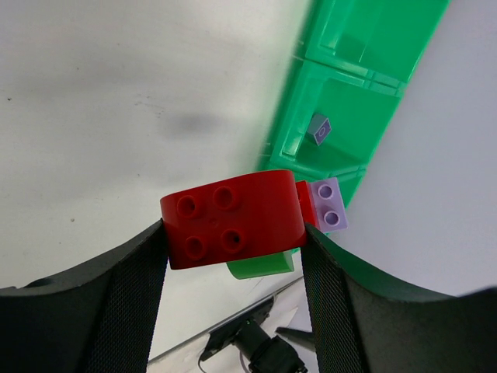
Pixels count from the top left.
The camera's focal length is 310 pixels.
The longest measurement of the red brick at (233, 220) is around 5.6 cm.
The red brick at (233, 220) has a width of 3.1 cm.
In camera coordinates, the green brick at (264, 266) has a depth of 15.5 cm.
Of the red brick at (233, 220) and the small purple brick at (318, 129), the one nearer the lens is the red brick.
